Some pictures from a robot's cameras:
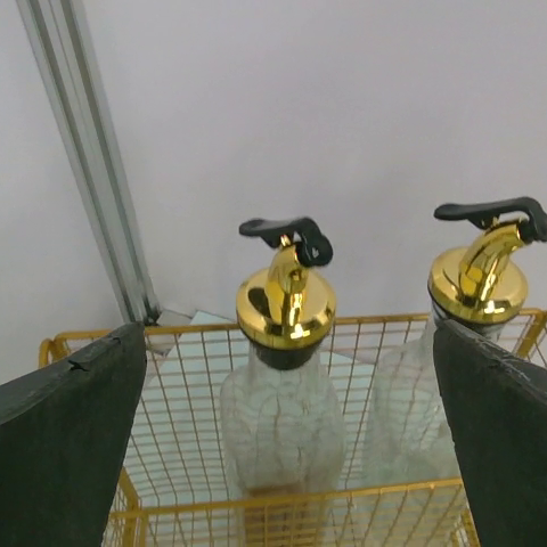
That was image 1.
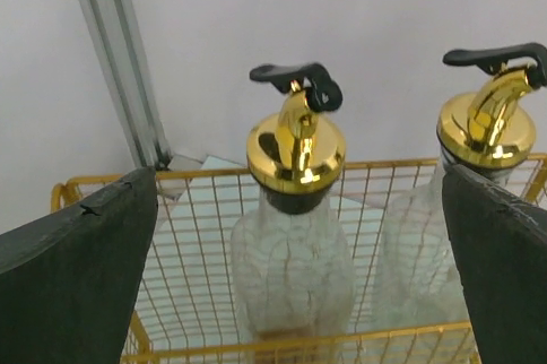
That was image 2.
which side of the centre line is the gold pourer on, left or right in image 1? right
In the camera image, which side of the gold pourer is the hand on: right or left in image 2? left
